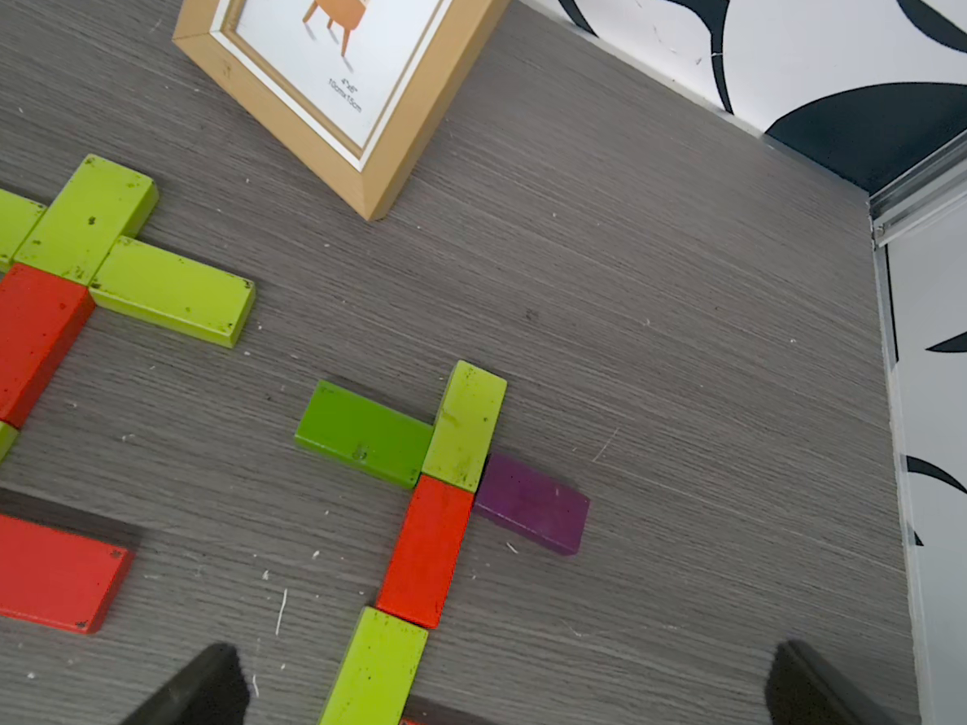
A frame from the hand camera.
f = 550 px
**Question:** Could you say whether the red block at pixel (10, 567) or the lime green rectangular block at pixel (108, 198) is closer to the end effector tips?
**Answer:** The red block

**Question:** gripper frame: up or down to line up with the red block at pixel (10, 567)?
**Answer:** Down

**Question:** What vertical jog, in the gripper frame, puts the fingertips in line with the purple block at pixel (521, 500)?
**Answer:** Down by 3.7 inches

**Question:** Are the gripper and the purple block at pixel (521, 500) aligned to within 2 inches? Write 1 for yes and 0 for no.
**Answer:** 0

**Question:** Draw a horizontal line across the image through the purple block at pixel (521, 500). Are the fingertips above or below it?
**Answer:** Below

